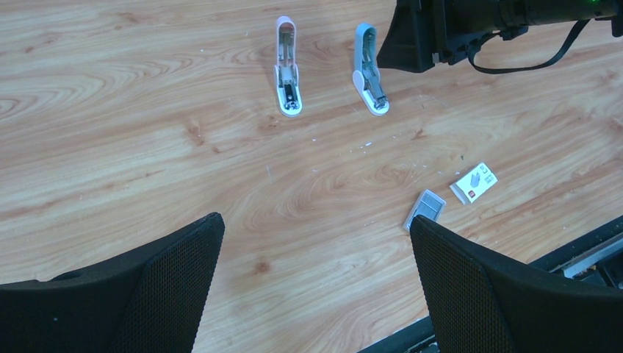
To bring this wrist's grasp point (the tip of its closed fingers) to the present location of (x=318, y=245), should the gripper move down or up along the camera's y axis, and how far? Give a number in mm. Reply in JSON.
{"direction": "down", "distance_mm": 55}

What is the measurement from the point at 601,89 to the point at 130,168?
714mm

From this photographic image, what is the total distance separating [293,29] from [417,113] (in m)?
0.198

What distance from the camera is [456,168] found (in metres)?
0.419

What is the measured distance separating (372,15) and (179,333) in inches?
19.47

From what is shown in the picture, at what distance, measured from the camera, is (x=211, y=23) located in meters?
0.417

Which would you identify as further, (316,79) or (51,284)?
(316,79)

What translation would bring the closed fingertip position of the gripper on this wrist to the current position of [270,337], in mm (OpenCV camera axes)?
(-45, 139, 165)

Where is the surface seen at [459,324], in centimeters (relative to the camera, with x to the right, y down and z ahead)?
(4.4, 4.5, 9.8)

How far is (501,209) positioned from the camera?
0.412 m

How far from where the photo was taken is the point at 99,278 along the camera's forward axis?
0.233ft

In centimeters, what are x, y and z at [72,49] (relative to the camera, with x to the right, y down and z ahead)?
(-28.8, -15.3, 36.9)

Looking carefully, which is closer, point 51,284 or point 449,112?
point 51,284

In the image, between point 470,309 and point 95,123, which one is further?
point 95,123

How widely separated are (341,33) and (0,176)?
1.413 ft

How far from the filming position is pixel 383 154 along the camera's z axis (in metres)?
0.404

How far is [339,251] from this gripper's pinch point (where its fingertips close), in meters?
0.216

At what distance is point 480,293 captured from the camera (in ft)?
0.278

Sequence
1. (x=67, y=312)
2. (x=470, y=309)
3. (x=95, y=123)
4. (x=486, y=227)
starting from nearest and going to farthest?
(x=67, y=312)
(x=470, y=309)
(x=95, y=123)
(x=486, y=227)

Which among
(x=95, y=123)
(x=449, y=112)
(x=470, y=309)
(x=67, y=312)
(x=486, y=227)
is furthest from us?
(x=449, y=112)

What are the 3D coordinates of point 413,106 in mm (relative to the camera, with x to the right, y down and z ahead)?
(133, -101, 438)

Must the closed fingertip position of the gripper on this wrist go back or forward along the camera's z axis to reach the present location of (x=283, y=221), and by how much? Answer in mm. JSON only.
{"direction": "forward", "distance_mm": 204}

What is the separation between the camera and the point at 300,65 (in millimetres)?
423

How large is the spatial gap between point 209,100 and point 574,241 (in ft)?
1.673

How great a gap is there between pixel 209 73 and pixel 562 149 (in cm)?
51.0

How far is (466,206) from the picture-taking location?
1.323 ft

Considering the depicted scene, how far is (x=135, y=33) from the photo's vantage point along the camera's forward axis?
1.283 ft
